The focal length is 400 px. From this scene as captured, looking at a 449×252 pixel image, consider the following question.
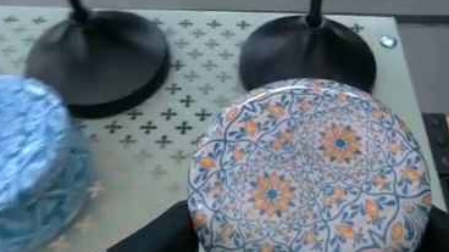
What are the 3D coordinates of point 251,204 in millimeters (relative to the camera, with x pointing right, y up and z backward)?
(7, -20, -98)

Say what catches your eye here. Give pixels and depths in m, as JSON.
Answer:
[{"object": "patterned round candle", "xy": [310, 185], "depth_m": 0.098}]

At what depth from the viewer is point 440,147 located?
0.300 m

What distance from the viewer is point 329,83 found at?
0.114 meters

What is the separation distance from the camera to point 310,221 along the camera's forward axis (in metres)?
0.094

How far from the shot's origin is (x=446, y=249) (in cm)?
8.0

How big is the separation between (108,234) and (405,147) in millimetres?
117

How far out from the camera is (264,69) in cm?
19.3

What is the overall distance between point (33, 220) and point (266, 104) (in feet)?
0.281

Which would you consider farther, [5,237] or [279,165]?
[5,237]

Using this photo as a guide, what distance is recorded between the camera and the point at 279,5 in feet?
5.985

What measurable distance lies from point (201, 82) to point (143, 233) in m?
0.125

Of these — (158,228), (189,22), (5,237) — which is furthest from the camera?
(189,22)

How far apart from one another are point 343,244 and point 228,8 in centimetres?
182.6

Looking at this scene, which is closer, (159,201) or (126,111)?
(159,201)

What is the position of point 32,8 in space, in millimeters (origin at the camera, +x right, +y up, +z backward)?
(-108, 67, -244)

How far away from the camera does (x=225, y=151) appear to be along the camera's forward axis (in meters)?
0.107

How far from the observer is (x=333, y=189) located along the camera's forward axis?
0.097m
